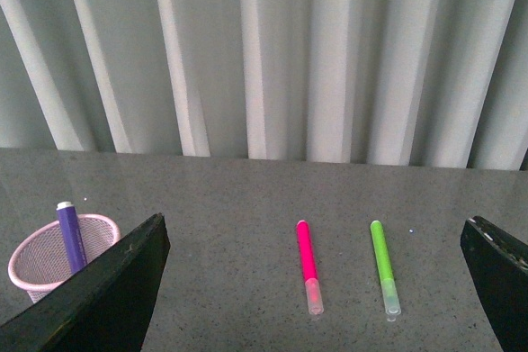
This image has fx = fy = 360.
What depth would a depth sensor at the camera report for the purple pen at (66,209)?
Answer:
34.3 cm
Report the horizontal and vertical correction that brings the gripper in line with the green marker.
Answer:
right: 11.4 cm, down: 26.1 cm
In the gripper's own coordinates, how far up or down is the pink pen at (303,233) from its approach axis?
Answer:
down: 26.2 cm
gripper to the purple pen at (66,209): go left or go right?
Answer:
left
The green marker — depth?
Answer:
42.1 cm
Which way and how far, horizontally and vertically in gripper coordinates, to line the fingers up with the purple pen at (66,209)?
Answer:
left: 21.5 cm, down: 15.5 cm
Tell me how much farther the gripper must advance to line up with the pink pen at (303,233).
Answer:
27.0 cm
